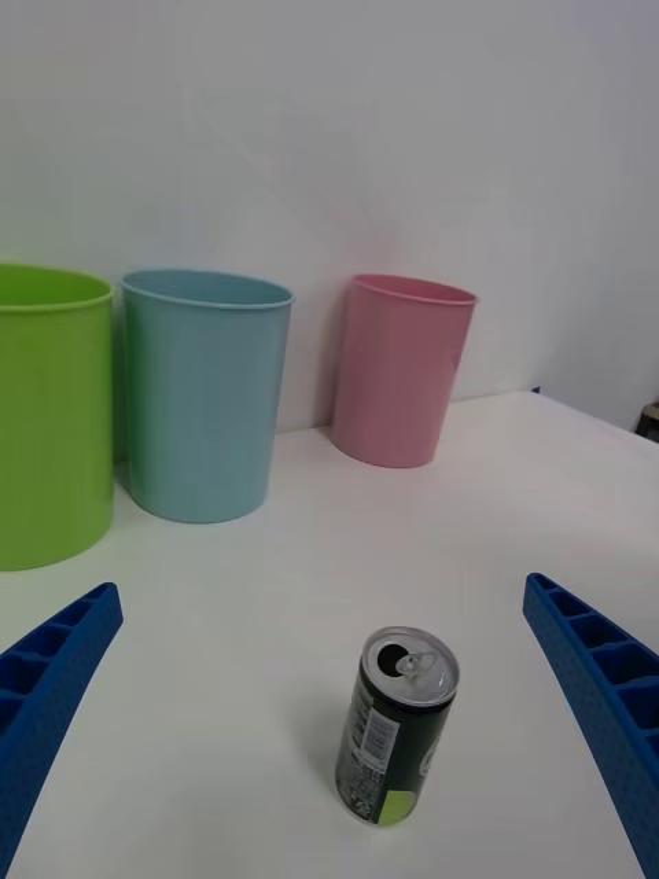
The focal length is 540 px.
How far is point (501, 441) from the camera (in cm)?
84.2
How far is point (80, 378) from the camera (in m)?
0.418
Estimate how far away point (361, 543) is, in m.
0.553
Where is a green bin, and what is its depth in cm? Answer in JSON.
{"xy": [48, 411], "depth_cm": 40.8}
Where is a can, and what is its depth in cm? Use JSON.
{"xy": [396, 723], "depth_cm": 26.9}
